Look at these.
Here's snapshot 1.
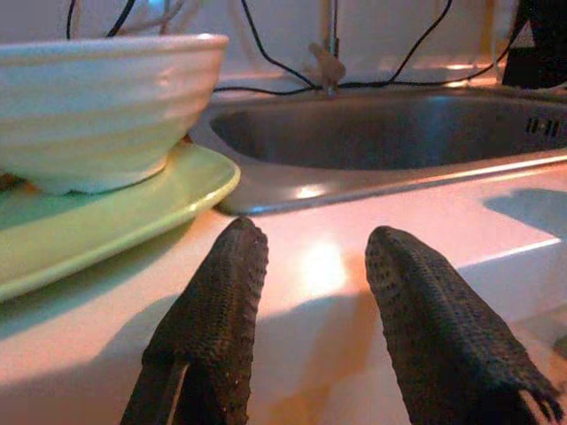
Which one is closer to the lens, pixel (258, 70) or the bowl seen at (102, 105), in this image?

The bowl seen at (102, 105) sits closer.

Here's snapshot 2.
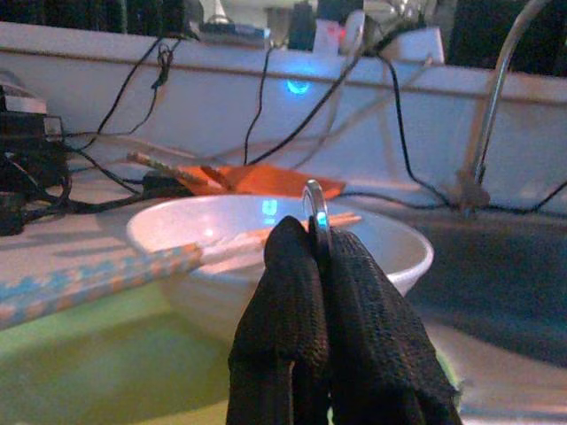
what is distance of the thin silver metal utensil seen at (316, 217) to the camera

It's about 86 mm away.

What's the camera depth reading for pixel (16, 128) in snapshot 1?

140 mm.

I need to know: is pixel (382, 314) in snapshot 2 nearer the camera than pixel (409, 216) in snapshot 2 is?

yes

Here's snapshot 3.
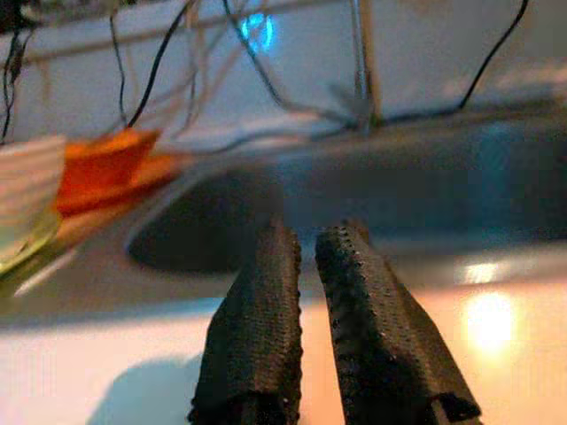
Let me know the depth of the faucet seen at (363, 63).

Somewhere near 497 mm.

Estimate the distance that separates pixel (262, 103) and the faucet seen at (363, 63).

Estimated: 166 mm.

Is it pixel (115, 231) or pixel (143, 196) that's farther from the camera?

It would be pixel (143, 196).

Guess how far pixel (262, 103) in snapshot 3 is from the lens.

I'd estimate 564 mm.

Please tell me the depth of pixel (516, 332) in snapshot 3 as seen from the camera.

115 mm, roughly.

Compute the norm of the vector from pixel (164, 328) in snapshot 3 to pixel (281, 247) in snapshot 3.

About 92 mm.

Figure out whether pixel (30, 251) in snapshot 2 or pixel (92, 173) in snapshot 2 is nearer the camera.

Pixel (30, 251) in snapshot 2, by the look of it.

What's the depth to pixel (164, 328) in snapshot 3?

It's roughly 147 mm from the lens.

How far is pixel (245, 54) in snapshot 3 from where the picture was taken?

It's about 537 mm away.

